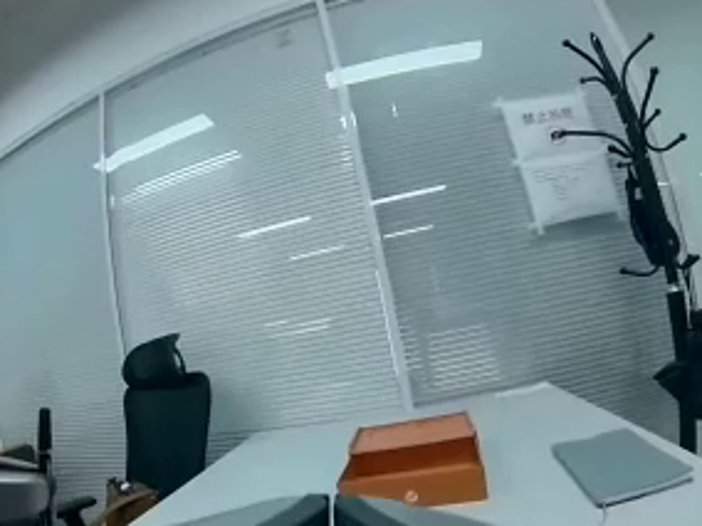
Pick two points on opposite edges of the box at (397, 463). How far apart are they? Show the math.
Physical span ≈ 25.8 cm
Opposite edges: (345, 469), (481, 456)
Span in the image = √((481 - 345)² + (469 - 456)²) = 137 px
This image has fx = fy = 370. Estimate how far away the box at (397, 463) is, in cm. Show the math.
Depth = focal length × physical span / span in the image = 370 × 25.8 / 137 = 69.7 cm
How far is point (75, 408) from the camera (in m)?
1.537
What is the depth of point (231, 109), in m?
1.390
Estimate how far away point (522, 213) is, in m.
1.154
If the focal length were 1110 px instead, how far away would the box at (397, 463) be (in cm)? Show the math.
Depth = focal length × physical span / span in the image = 1110 × 25.8 / 137 = 209.0 cm
